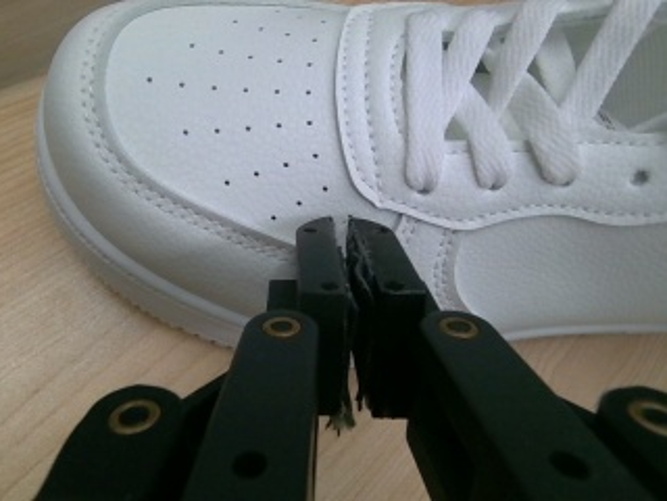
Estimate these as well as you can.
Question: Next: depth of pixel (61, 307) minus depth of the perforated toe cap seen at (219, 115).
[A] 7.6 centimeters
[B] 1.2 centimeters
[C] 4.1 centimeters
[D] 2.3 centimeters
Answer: D

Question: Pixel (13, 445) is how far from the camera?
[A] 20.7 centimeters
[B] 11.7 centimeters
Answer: B

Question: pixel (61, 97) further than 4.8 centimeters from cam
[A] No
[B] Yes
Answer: B

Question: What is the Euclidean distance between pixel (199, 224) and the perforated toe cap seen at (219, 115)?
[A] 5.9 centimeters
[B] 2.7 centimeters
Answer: B

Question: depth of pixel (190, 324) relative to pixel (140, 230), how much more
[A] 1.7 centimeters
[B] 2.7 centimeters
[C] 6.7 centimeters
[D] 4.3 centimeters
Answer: B

